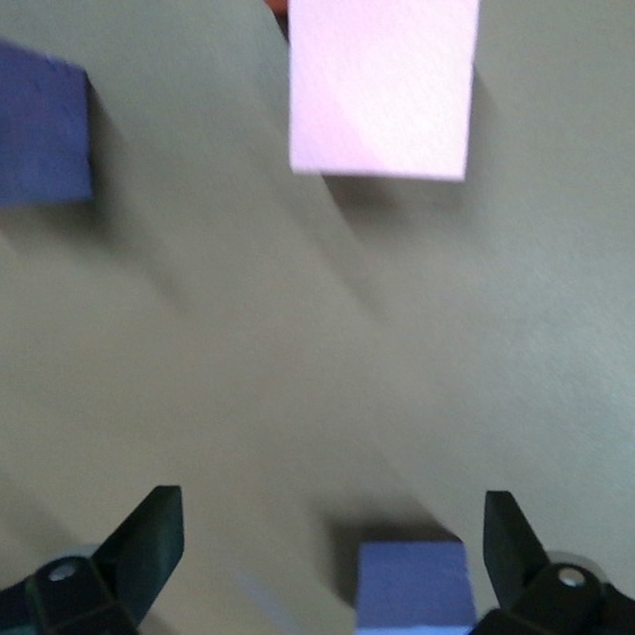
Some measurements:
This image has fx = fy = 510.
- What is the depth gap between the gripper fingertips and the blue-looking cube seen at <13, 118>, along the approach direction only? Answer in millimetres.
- 41 mm
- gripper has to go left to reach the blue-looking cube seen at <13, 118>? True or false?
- True
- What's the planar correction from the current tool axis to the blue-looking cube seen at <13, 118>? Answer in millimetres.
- Left 124 mm, then up 137 mm
